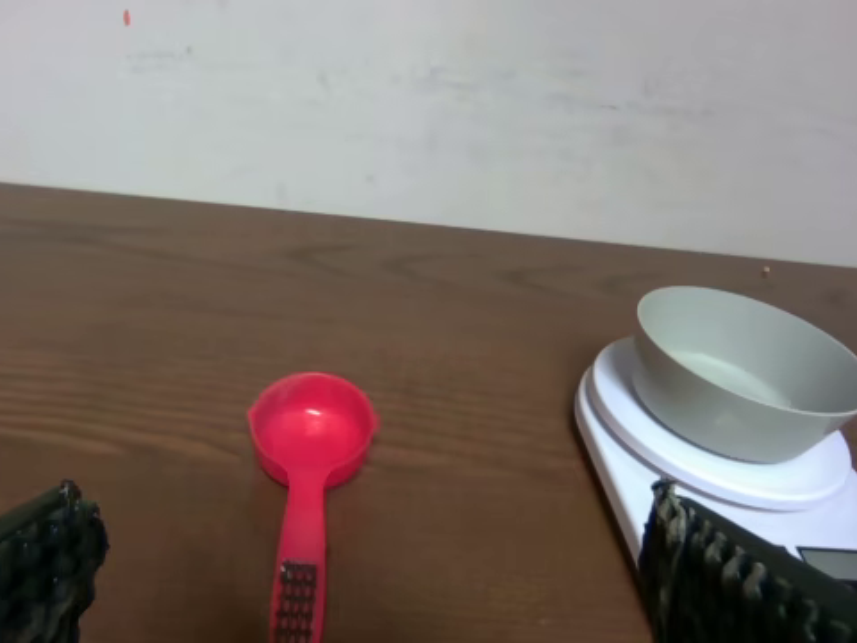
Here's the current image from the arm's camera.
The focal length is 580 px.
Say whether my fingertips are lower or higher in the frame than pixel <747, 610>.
Higher.
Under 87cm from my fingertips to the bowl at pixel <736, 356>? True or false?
True.
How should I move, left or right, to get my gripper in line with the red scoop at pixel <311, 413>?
Left.
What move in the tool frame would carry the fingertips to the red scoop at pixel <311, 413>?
Left by 3.7cm; down by 11.9cm; forward by 20.1cm.
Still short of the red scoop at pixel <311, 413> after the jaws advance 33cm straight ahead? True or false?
False.
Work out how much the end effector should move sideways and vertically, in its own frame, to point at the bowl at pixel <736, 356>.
Right by 22.6cm; down by 10.7cm.
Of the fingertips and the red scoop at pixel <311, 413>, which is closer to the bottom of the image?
The fingertips.
